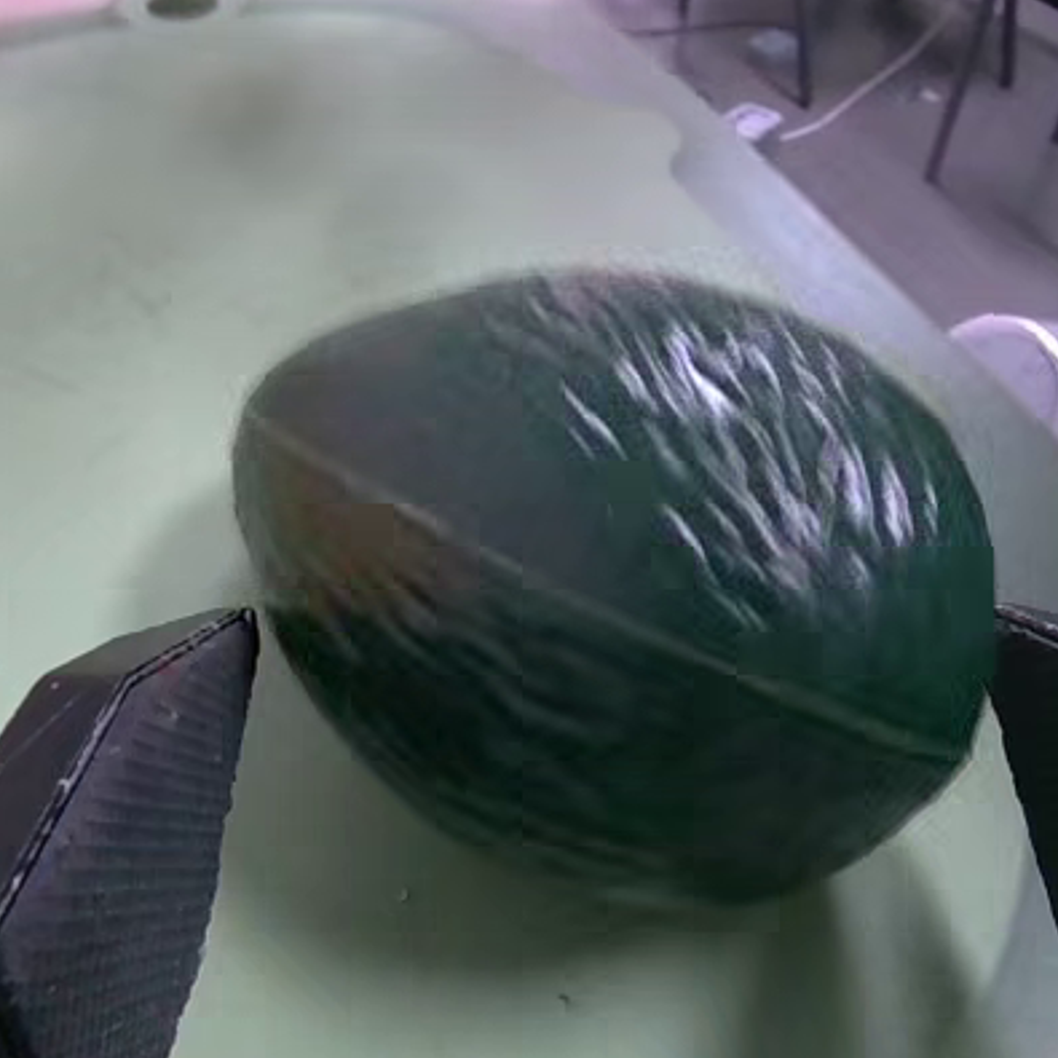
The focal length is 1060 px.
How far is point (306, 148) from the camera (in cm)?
22.7
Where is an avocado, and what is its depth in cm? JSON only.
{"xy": [617, 587], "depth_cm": 7.8}
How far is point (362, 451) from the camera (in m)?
0.090
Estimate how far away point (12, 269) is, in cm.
19.2
